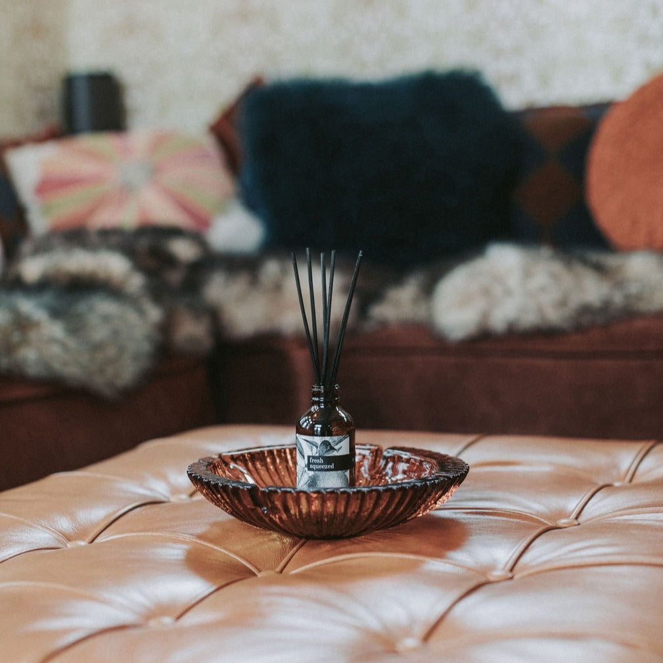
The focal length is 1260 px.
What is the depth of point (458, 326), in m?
1.94
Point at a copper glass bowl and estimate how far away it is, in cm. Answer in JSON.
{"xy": [328, 508], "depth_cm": 116.7}
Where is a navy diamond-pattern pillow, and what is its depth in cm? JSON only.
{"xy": [556, 177], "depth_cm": 234.5}
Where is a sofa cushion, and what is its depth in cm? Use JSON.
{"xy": [378, 165], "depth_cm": 229.4}
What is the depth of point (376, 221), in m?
2.29
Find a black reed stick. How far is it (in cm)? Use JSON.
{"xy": [326, 316], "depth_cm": 120.6}
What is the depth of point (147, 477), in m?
1.40
